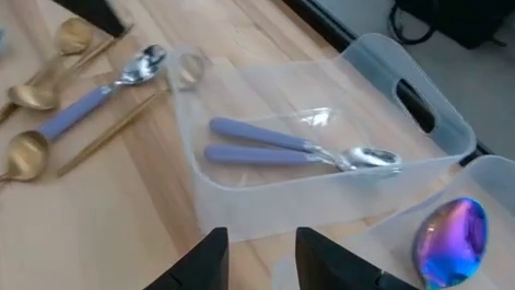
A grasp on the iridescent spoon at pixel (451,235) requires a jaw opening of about fifty-three millimetres.
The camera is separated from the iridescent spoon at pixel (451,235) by two hundred thirty-six millimetres.
